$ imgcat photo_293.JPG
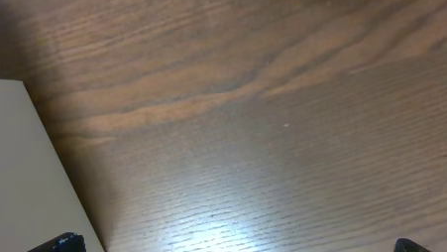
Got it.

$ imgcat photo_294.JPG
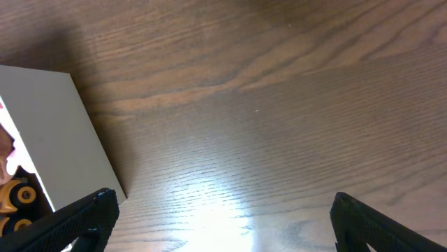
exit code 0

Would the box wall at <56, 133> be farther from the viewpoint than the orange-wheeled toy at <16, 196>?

No.

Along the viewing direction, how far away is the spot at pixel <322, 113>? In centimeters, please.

27.2cm or so.

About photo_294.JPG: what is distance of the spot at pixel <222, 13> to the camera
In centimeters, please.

It's 27.0cm away.

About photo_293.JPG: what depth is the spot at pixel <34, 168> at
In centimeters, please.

The camera is 27.3cm from the spot at pixel <34, 168>.

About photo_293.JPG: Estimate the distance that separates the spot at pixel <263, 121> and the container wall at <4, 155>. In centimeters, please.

~20.8cm

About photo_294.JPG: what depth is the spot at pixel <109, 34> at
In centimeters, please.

The spot at pixel <109, 34> sits about 28.6cm away.

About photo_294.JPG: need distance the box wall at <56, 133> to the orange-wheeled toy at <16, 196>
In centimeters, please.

Looks like 12.1cm.

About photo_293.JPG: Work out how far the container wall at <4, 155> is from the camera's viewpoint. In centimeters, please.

Depth: 24.9cm.

